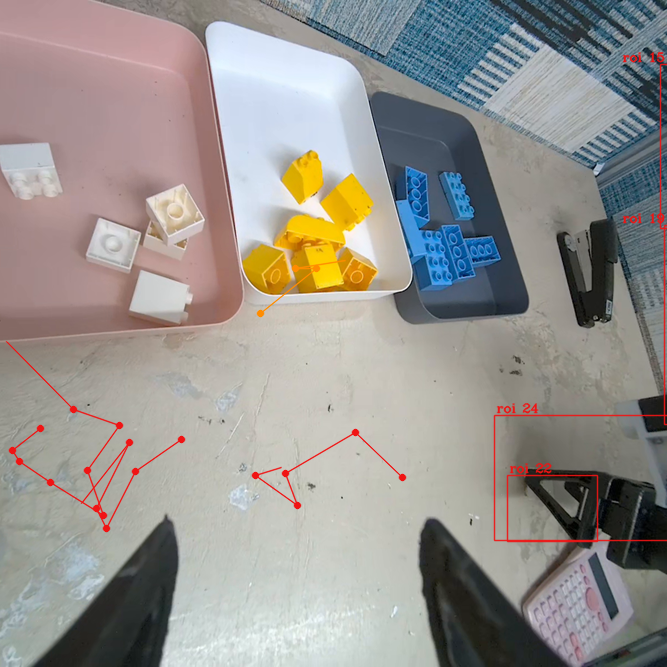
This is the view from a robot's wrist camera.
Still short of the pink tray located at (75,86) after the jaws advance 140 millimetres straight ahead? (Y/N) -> Y
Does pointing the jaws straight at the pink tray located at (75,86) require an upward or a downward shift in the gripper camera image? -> up
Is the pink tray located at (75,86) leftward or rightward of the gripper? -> left
